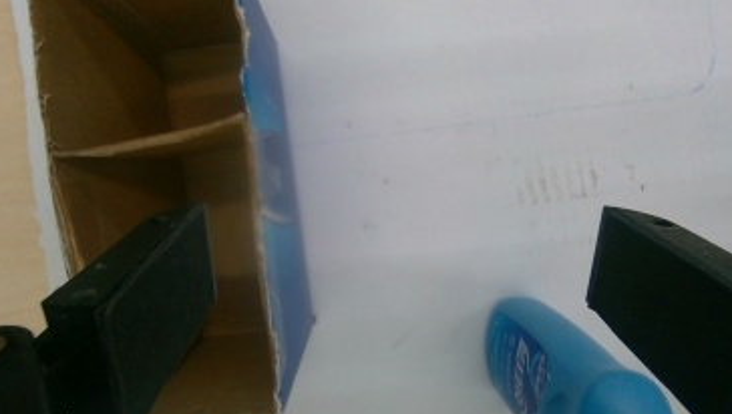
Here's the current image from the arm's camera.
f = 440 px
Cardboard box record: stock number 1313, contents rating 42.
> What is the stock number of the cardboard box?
1313
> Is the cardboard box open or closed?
Open
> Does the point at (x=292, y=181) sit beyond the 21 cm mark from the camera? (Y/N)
Y
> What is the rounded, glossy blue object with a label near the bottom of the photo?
It is a blue plastic bottle.
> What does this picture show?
Two black gripper fingers are seen over a white surface with an open, divided cardboard box on the left and a blue bottle at the lower right.
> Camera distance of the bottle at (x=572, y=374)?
25.4 cm
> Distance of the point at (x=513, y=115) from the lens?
37.8 cm
